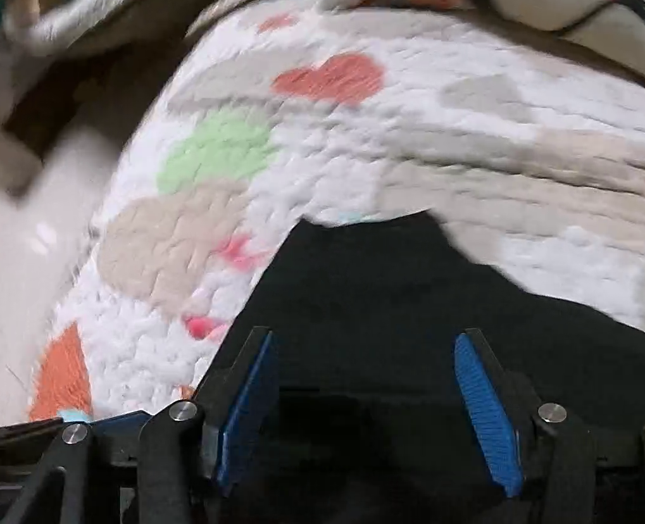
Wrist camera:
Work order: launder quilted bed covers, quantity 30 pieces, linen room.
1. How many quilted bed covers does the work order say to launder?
The work order says to launder 30 pieces.
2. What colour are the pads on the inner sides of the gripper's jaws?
The pads are blue.
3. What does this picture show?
A gripper with two jaws is positioned over a piece of black fabric lying on a white quilted cover with colourful patterns.
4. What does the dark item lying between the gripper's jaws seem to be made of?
Fabric or cloth
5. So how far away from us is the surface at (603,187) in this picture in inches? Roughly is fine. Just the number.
8
